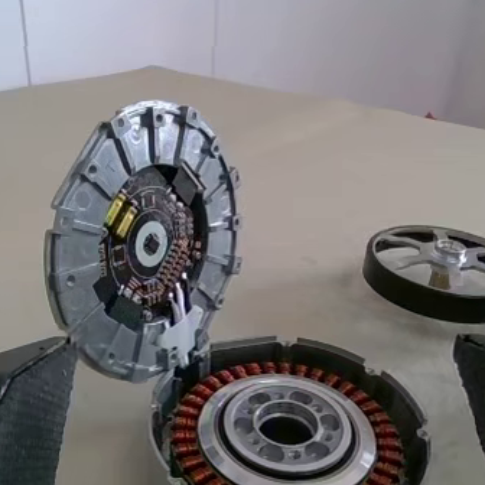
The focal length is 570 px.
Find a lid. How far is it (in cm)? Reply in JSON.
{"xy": [140, 263], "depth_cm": 18.7}
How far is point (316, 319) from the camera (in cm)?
29.1
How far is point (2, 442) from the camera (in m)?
0.070
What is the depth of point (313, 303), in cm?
30.4
